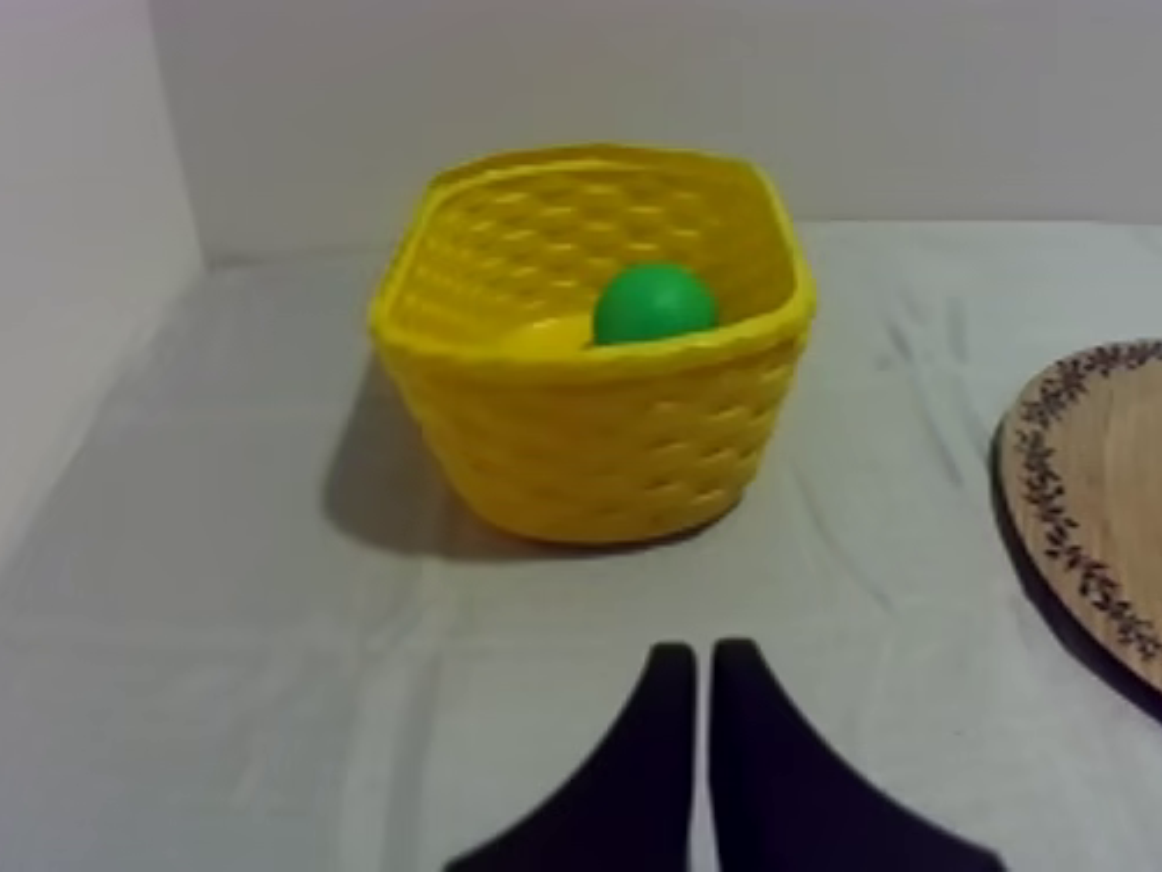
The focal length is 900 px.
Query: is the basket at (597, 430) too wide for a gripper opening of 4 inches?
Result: yes
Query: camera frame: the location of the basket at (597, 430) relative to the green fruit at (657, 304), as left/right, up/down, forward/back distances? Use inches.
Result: left: 0.8, down: 2.7 and back: 4.7
